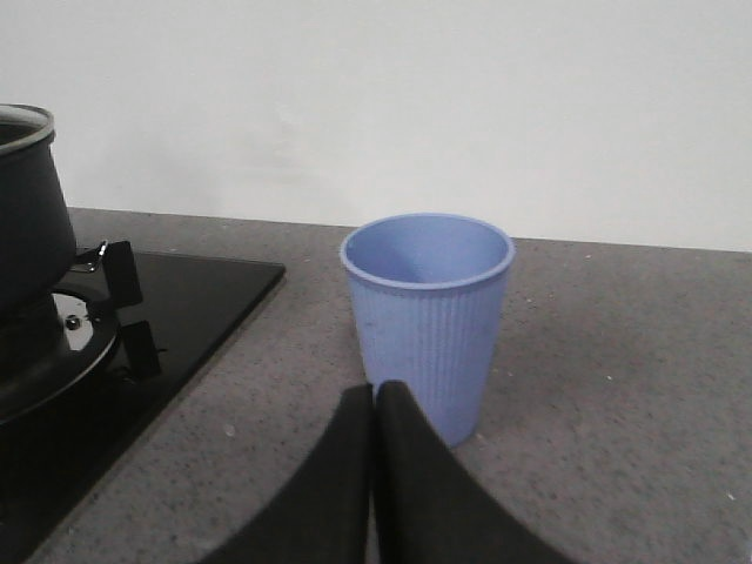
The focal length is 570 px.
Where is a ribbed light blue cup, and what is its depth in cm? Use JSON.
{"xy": [427, 273], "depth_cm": 30.3}
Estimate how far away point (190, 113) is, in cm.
55.8
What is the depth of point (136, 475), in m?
0.293
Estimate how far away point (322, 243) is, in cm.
53.1
